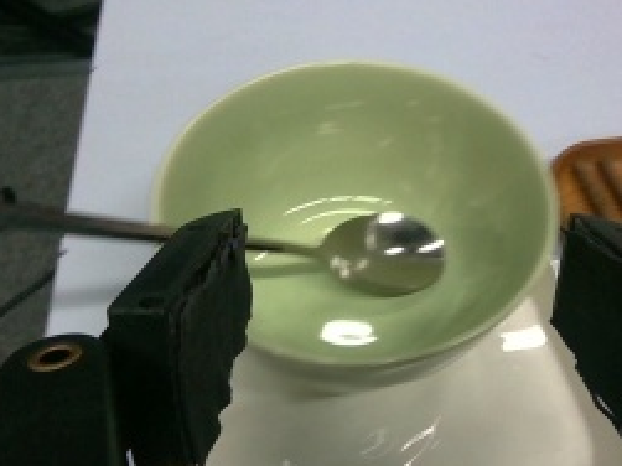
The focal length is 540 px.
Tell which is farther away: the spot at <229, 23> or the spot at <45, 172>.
The spot at <45, 172>.
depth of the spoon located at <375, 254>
19.1 cm.
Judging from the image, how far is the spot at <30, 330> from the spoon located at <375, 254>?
86.9 cm.
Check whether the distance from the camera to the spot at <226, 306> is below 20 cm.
Yep.
